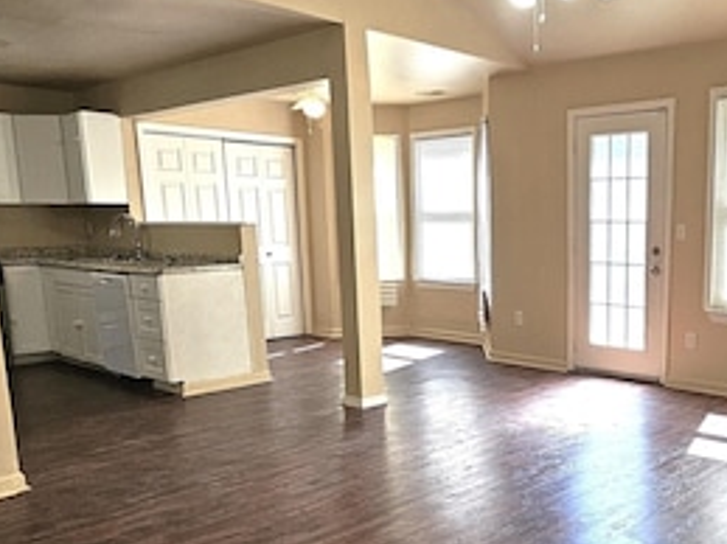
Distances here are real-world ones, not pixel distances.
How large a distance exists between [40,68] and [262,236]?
2261 millimetres

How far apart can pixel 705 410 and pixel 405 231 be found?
4140mm

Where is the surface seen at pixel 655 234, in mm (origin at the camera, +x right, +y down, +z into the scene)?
(2211, -291, 5011)

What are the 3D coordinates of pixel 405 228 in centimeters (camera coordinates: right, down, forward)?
(55, -43, 779)

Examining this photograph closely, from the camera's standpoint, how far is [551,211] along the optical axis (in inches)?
226

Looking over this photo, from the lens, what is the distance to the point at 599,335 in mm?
5533

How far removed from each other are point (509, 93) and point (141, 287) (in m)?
3.21

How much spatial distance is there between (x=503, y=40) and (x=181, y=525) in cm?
407

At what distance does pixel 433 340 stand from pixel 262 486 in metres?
4.04

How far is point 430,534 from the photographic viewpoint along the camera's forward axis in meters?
2.88

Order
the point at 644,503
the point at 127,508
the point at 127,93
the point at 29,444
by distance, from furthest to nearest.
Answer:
the point at 127,93, the point at 29,444, the point at 127,508, the point at 644,503

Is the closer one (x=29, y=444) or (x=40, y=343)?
(x=29, y=444)

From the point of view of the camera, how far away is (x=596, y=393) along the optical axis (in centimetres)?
494

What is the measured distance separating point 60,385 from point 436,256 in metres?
3.42

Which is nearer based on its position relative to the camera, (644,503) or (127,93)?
(644,503)

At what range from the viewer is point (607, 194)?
211 inches

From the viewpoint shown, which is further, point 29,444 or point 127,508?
point 29,444

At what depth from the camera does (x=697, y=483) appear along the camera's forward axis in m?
3.07

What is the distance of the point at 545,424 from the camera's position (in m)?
4.26

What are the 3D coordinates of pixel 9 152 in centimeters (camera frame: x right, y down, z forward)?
(-282, -96, 738)

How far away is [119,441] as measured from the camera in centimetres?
464

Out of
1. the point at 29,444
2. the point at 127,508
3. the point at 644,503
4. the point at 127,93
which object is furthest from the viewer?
the point at 127,93

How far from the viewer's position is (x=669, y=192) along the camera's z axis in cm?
488
